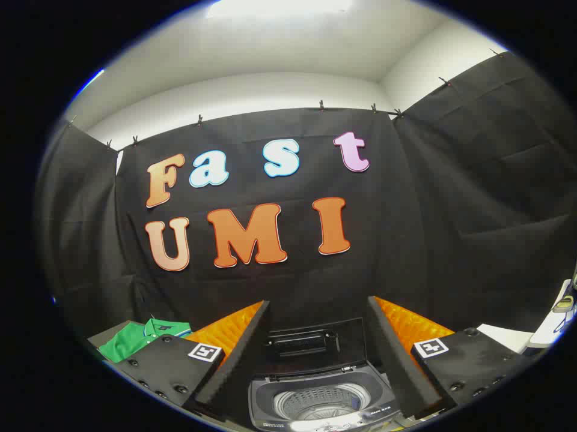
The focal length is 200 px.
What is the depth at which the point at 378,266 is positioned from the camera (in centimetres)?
91.8

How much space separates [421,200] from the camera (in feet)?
3.157

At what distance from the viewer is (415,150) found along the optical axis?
3.198 ft

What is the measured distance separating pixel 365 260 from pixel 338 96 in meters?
1.424

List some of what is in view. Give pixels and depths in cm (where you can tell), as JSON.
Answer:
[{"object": "washing machine", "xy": [323, 402]}, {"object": "lid", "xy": [305, 347], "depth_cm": 40.2}, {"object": "grey bench", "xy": [103, 335]}, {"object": "green shirt", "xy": [139, 338]}]

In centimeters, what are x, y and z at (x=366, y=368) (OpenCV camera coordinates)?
(20.4, 51.5, 36.7)

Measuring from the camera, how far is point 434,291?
812 millimetres

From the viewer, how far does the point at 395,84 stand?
1.260 meters

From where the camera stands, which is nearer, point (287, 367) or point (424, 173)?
point (287, 367)

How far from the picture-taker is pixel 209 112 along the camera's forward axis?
45.56 inches

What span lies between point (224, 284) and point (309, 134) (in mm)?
1059

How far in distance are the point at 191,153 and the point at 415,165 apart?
1.372 metres

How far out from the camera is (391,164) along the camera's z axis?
3.377ft

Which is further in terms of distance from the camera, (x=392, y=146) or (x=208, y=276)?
(x=392, y=146)

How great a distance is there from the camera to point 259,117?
1103 millimetres

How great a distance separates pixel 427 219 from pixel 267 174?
3.067ft

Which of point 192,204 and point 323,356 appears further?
point 192,204

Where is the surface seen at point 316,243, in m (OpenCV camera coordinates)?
(0.134, 0.156, 0.940)
